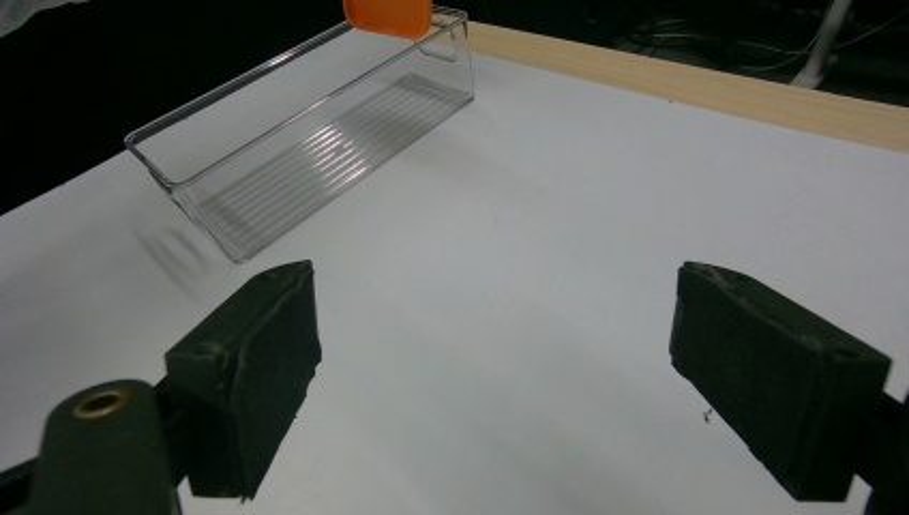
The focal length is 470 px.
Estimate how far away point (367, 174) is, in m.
0.366
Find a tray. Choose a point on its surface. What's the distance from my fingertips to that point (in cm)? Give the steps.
Where the fingertips would meet: pixel (490, 284), depth ≈ 11.2 cm
Tray: pixel (254, 155), depth ≈ 29.6 cm
Forward = object depth - fingertip depth = 29.6 - 11.2 = 18.4 cm
Right of the fingertips ≈ -13.6 cm
Down from the fingertips ≈ -7.1 cm
Total distance = √(forward² + right² + down²) = √(18.4² + (-13.6)² + (-7.1)²) = 24.0 cm
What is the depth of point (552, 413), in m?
0.219
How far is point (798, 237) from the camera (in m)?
0.263
